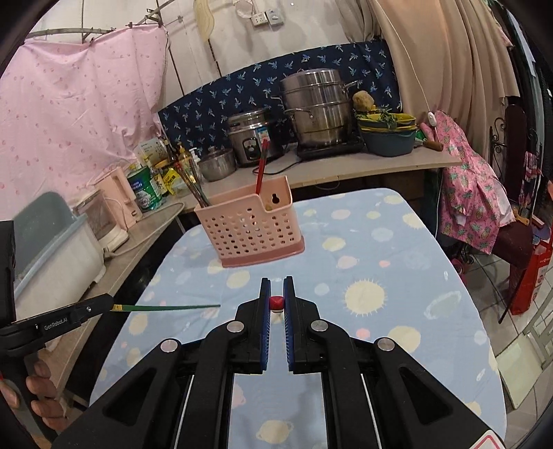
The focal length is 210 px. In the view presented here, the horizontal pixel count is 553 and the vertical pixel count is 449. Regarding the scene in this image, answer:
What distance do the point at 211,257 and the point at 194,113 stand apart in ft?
3.404

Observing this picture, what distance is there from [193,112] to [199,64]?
347 millimetres

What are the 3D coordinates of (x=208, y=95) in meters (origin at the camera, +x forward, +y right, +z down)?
(1.013, -0.400, -0.795)

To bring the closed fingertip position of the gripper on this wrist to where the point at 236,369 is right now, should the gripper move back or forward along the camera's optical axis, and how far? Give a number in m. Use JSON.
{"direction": "back", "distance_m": 0.064}

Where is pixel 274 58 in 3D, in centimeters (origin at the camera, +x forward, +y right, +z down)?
(86.6, -1.8, -92.3)

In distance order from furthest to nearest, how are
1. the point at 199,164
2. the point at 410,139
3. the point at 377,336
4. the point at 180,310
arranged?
the point at 199,164
the point at 410,139
the point at 180,310
the point at 377,336

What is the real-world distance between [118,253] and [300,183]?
2.062 ft

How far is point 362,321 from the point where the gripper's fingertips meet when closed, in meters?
0.198

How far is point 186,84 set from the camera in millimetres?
1054

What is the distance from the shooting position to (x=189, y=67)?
3.240ft

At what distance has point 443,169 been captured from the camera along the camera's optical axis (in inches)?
25.39

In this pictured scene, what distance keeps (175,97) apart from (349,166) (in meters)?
1.221

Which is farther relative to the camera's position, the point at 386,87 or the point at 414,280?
the point at 386,87

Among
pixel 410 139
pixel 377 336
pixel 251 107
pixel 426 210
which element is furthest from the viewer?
pixel 251 107

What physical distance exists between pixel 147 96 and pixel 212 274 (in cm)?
121.1

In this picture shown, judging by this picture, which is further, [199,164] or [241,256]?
[199,164]

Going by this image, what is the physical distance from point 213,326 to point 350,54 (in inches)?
51.14

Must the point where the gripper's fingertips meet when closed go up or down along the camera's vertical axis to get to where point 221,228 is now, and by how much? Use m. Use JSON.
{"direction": "up", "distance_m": 0.043}

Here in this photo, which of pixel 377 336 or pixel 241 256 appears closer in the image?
pixel 377 336

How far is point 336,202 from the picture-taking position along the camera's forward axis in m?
0.559

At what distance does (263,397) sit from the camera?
209 millimetres

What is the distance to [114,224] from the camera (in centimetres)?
63.7

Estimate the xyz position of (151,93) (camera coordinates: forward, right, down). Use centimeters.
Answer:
(93.8, -77.9, -85.3)

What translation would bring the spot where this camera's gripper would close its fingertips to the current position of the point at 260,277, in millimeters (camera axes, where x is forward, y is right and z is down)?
(270, -35, 50)

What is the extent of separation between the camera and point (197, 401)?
40mm

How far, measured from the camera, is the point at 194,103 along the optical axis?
1.047 meters

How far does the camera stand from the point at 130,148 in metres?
0.946
